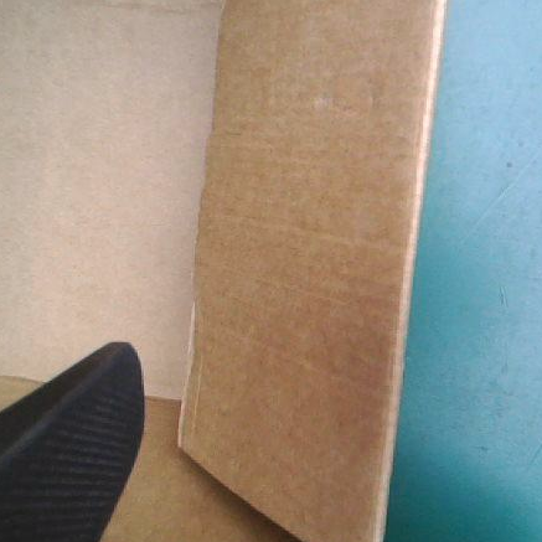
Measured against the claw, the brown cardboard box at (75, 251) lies left.
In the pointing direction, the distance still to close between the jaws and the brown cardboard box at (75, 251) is 14.9 cm.
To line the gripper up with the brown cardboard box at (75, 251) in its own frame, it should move 12.3 cm to the left and 3.3 cm down.
